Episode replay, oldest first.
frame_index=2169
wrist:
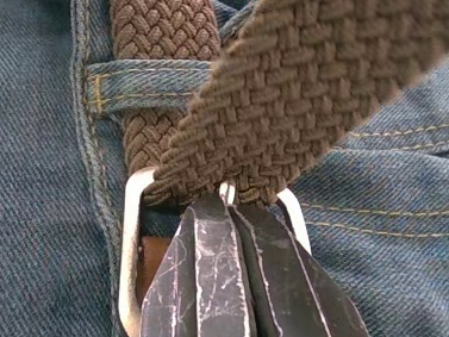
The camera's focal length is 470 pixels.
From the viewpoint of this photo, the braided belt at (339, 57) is seven centimetres away.
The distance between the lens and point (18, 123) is eleven centimetres.
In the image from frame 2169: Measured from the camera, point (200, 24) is twelve centimetres away.
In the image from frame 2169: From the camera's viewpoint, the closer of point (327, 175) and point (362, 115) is point (362, 115).
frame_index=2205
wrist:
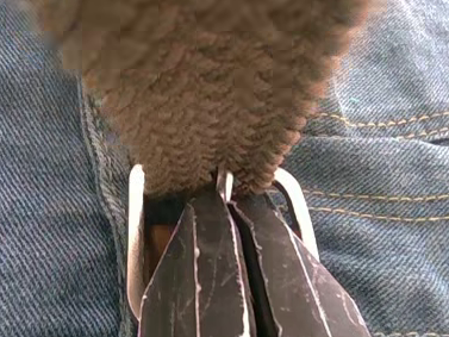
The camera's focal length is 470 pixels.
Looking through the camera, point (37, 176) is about eleven centimetres away.
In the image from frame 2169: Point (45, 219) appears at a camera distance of ten centimetres.
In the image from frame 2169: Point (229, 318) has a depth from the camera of six centimetres.
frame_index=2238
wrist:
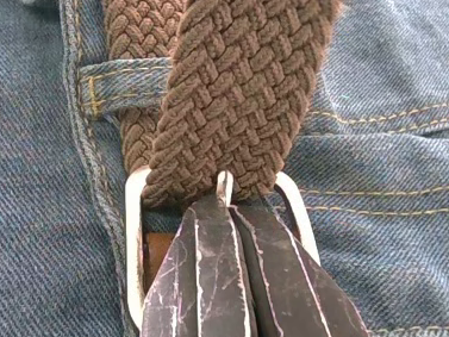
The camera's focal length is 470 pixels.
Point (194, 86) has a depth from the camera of eight centimetres.
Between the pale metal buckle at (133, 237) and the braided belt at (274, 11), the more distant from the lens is the pale metal buckle.
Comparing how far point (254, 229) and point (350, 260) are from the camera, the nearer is point (254, 229).
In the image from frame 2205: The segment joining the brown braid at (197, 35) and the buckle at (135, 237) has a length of six centimetres.
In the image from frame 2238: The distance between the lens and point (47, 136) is eleven centimetres.
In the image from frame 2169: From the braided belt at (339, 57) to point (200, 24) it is six centimetres.
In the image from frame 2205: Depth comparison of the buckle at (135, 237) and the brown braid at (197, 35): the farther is the buckle.
